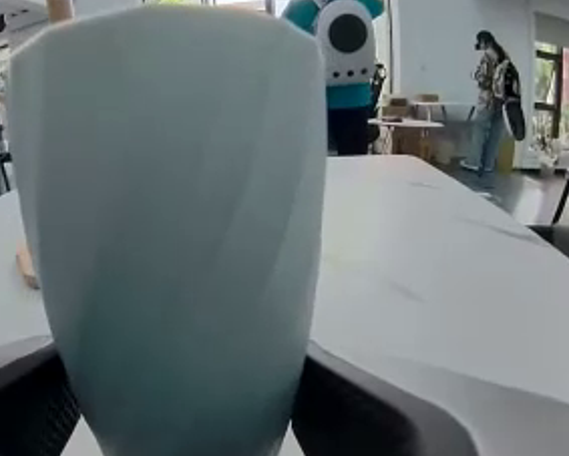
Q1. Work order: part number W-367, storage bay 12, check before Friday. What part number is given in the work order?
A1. W-367

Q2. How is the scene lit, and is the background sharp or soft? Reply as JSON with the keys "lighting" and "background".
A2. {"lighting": "bright, with daylight from windows", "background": "soft"}

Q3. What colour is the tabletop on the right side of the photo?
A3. The tabletop is white with faint grey marks.

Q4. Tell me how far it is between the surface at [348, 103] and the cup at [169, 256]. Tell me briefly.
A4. They're about 179.0 centimetres apart.

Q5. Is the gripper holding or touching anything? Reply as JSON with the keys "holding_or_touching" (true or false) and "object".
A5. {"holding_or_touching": true, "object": "pale blue-green cup"}

